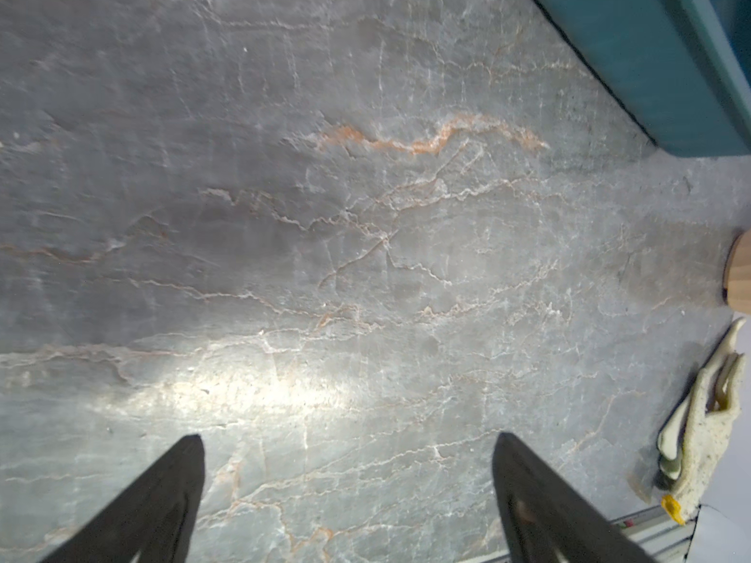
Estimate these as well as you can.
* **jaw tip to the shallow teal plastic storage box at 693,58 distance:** 10.7 inches
